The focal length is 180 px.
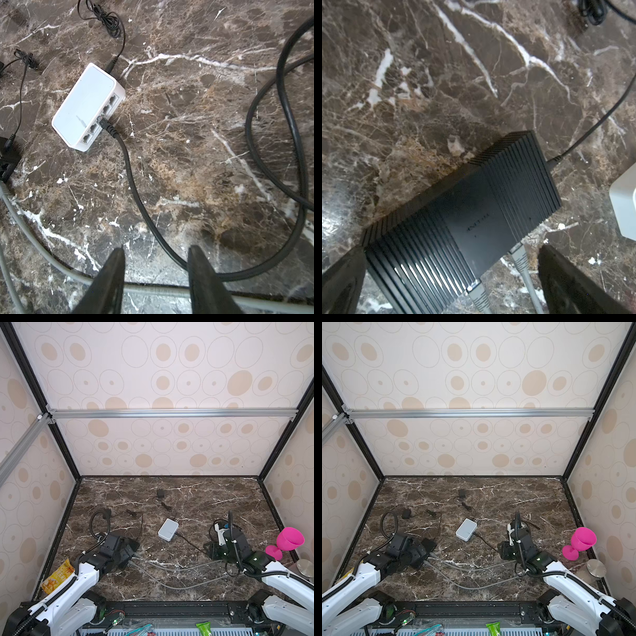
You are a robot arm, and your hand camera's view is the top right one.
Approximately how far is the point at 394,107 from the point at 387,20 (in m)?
0.06

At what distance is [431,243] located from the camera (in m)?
0.11

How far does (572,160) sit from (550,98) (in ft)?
0.21

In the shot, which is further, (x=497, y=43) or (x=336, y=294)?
(x=497, y=43)

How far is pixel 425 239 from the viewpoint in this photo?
0.10m

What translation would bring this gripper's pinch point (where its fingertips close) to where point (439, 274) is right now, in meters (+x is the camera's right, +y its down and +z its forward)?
(-0.009, 0.019, 0.017)

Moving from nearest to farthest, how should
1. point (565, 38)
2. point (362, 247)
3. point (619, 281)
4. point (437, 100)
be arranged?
point (362, 247), point (437, 100), point (565, 38), point (619, 281)

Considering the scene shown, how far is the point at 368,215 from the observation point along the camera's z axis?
4.42 inches

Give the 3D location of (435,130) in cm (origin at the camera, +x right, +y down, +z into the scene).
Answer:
(-3.4, -2.0, 13.2)

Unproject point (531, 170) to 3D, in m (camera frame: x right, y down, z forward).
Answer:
(0.038, 0.010, 0.140)

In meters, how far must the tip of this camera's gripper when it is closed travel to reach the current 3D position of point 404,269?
0.03

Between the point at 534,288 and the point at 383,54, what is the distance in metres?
0.23

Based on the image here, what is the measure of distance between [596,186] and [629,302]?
157 mm

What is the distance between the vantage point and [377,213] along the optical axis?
0.12m

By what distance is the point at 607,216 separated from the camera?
23.0 centimetres

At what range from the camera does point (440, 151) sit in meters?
0.14

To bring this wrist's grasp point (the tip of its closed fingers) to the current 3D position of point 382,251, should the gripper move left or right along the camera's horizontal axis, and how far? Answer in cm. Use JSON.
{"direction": "left", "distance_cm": 3.9}

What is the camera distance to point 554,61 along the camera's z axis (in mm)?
185

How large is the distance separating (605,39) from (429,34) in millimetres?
196

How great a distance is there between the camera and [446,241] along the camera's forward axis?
0.11 meters

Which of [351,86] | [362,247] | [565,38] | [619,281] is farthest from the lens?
[619,281]

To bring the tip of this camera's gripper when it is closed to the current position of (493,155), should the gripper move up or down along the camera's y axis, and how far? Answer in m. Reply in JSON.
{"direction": "up", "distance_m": 0.052}

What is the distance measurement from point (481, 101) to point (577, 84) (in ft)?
0.37

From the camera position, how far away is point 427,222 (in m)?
0.10

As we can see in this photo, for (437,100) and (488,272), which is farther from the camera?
(488,272)

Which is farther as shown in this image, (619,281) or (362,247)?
(619,281)

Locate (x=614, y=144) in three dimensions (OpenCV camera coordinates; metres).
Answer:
(0.153, -0.014, 0.231)
